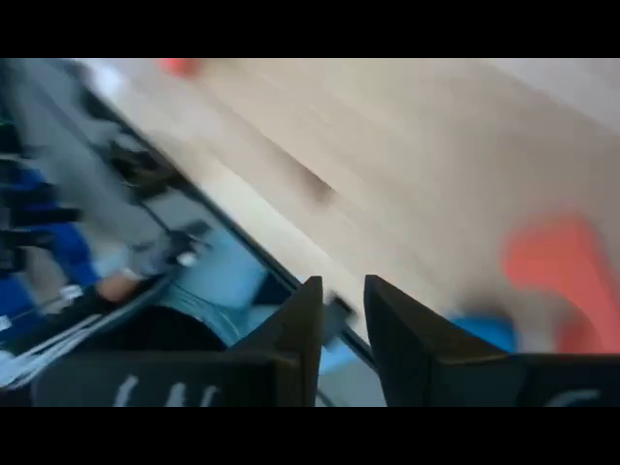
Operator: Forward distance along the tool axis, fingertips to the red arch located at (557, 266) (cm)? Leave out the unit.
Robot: 3.2
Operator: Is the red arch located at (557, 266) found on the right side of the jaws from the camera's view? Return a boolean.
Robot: true
